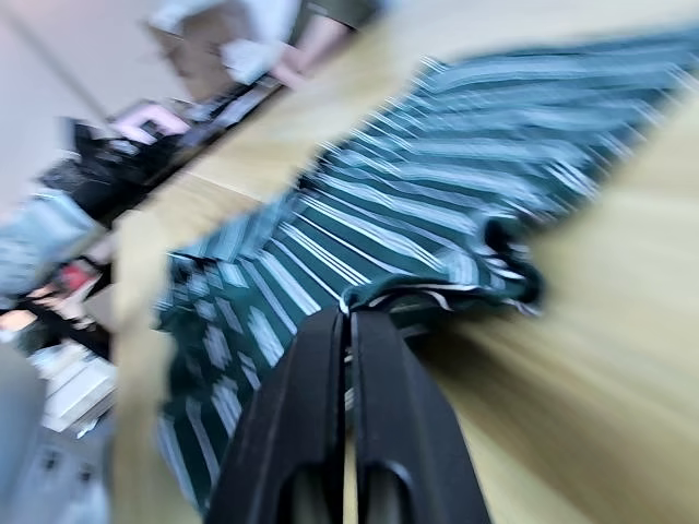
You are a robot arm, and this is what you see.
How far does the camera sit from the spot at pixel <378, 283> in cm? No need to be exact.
The depth is 12 cm.
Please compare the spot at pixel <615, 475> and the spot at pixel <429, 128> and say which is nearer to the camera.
The spot at pixel <615, 475> is closer to the camera.
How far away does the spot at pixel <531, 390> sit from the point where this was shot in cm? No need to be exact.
13 cm or so.
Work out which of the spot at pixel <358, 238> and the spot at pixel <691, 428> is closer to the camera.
The spot at pixel <691, 428> is nearer the lens.
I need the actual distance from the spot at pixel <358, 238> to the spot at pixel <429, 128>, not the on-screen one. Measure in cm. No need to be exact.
About 14 cm apart.
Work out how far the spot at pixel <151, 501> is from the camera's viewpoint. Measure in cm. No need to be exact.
Depth: 19 cm.
